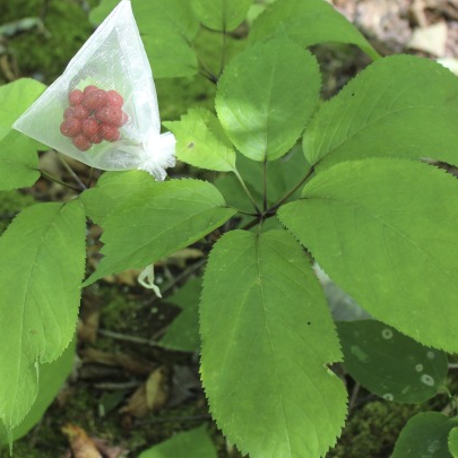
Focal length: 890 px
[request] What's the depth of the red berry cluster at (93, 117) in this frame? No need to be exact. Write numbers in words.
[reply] seventeen inches
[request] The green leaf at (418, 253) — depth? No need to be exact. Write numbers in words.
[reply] sixteen inches
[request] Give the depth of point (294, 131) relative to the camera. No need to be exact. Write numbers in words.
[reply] eighteen inches
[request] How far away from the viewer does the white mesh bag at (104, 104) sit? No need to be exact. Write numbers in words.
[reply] seventeen inches
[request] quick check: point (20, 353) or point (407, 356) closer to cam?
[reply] point (20, 353)
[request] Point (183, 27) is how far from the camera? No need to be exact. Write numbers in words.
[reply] twenty-one inches
